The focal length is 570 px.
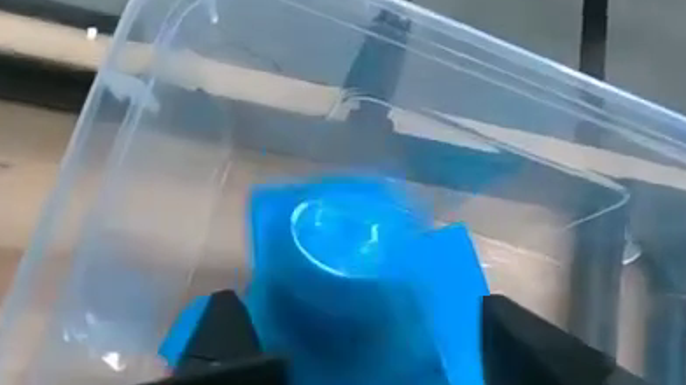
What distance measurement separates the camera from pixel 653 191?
276mm

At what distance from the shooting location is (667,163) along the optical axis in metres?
0.239

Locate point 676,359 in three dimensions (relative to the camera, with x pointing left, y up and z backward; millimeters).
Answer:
(-197, -99, -315)

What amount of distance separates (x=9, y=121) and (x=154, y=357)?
0.134 metres

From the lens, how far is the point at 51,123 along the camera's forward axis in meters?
0.292

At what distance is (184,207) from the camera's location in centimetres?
29.6

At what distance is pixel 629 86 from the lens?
4.664 feet

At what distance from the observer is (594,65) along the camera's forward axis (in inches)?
55.44

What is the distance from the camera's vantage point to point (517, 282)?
0.321 meters

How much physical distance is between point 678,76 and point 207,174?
154.0 centimetres

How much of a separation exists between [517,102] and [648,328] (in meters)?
0.192

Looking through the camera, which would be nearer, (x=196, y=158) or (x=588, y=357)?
(x=588, y=357)

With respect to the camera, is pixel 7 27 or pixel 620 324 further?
pixel 620 324

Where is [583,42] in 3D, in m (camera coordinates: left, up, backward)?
(-0.613, 0.381, -1.415)

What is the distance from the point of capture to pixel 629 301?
0.321 metres

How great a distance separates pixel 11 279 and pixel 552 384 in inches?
10.81

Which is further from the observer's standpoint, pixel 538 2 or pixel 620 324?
pixel 538 2

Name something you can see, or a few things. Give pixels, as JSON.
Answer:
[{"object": "blue block", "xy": [363, 315]}]
